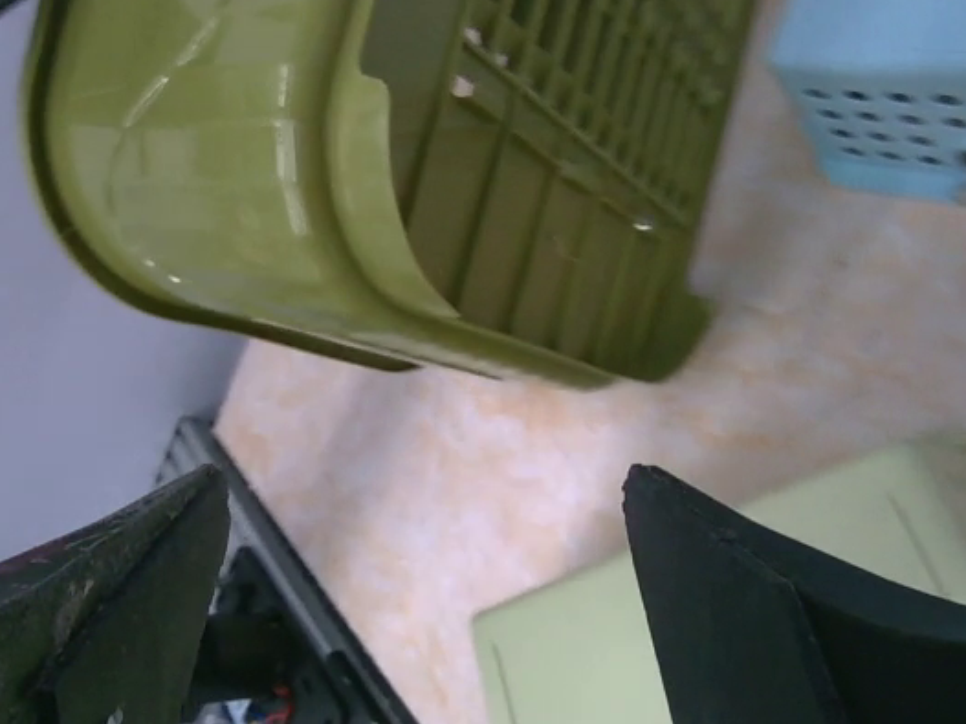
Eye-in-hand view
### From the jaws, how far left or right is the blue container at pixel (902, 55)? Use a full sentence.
Relative to the jaws, the side-to-side position of the blue container is 14.7cm right.

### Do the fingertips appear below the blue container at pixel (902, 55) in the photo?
Yes.

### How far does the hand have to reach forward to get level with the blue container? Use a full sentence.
For the fingertips to be even with the blue container, the arm must advance 14.1cm.

